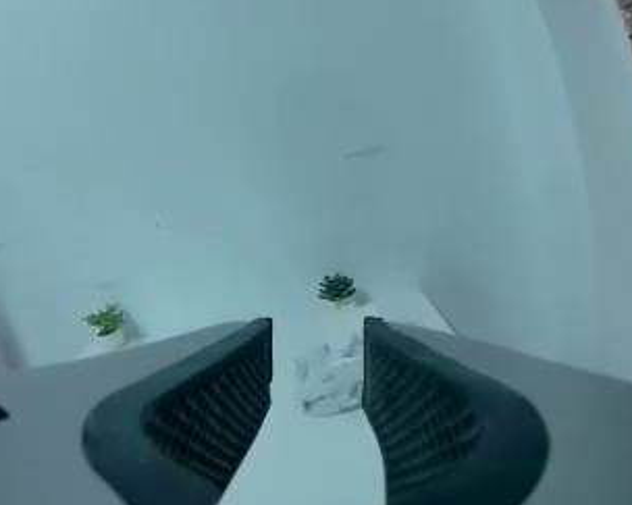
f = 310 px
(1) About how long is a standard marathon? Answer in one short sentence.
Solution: A standard marathon is about 42.2 kilometres long.
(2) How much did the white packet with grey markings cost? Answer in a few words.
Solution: Can't tell from the photo
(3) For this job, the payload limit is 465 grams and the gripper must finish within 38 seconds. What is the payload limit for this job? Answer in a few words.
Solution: 465 grams
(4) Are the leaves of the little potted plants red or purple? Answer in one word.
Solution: Green
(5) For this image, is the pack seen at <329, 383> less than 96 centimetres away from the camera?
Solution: yes
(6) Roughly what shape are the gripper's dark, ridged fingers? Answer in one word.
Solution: Wedge
